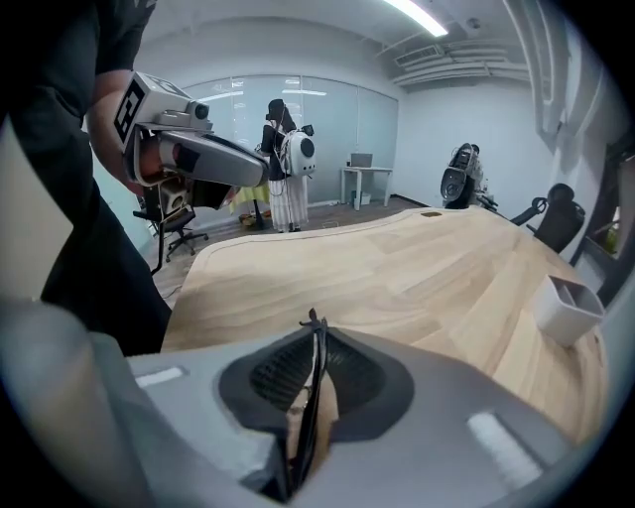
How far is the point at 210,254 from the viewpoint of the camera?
276 mm

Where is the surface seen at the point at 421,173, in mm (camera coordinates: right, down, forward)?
(2228, -1720, 2661)

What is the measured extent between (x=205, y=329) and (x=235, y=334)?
0.139 feet

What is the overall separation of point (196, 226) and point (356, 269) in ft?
10.348

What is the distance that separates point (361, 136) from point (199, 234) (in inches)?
138.52

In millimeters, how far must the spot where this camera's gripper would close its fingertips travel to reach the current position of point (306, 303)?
75

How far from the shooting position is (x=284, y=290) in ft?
0.651

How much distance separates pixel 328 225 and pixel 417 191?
2380 mm

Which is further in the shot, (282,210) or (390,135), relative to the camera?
(390,135)

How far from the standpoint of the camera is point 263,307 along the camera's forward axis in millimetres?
175

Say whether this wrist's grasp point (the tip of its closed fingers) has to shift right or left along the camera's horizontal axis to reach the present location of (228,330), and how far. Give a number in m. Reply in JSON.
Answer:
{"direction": "left", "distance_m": 0.097}

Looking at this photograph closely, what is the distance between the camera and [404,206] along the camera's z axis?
303.0 centimetres

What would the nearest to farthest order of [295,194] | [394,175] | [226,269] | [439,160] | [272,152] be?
[226,269] → [272,152] → [295,194] → [439,160] → [394,175]

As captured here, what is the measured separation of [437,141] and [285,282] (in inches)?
148.64

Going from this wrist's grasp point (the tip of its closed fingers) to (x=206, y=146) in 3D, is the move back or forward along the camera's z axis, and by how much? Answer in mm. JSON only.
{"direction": "back", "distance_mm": 22}

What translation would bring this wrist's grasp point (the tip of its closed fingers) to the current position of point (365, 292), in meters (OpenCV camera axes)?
(0.069, 0.001, 0.085)

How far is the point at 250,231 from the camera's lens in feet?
7.066

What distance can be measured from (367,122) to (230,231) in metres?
3.372

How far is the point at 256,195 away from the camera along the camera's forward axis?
5.873 feet

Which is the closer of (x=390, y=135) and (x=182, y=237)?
(x=182, y=237)

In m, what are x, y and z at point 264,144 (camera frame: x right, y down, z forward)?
(-0.505, -0.997, 1.163)

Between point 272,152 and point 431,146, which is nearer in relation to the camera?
point 272,152

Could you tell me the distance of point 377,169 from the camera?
2472 millimetres

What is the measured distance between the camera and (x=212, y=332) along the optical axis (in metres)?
0.140

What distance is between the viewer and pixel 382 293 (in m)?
0.188

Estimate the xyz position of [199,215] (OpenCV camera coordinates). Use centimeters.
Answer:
(-215.6, -65.4, 224.7)

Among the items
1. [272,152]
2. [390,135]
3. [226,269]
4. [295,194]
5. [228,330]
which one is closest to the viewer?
[228,330]
